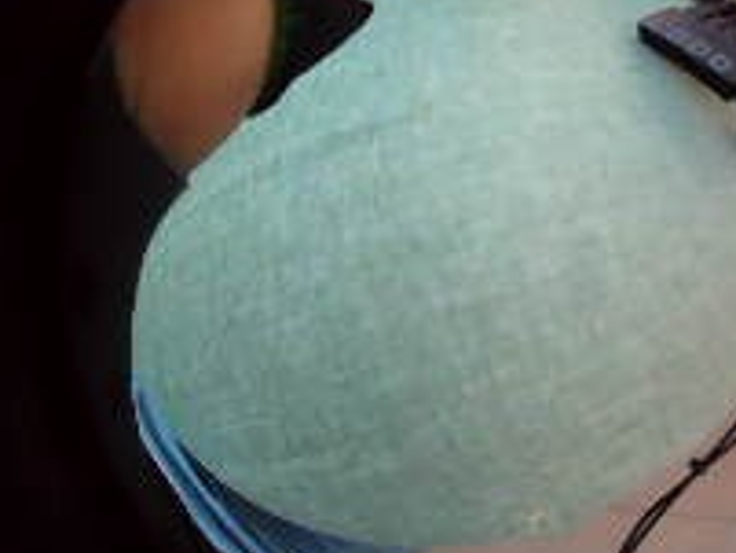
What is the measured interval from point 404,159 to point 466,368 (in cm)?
9.1

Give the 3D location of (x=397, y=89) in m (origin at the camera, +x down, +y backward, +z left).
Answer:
(-0.093, -0.138, -0.006)

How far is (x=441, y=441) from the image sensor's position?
0.109m

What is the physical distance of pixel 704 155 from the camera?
79mm

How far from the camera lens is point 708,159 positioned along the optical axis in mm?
78

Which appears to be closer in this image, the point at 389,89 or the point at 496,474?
the point at 496,474

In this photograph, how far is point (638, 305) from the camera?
0.089 meters

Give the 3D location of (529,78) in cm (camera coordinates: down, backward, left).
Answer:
(-10.6, -11.8, -7.4)

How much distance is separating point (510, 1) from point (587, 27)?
5.9cm

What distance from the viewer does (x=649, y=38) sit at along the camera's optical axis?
0.089m

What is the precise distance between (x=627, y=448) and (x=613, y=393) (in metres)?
0.031

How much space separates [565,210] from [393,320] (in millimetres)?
86

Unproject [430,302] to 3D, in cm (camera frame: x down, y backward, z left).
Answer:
(1.0, -11.6, -2.4)

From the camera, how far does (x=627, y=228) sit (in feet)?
0.308

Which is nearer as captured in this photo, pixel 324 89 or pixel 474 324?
pixel 474 324

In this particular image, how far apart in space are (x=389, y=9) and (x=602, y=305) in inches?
8.85

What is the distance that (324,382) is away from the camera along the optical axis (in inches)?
4.92

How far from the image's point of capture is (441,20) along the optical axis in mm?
143

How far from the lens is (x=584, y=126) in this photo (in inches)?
4.17

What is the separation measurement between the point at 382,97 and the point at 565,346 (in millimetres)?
145

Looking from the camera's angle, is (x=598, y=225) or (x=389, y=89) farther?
(x=389, y=89)
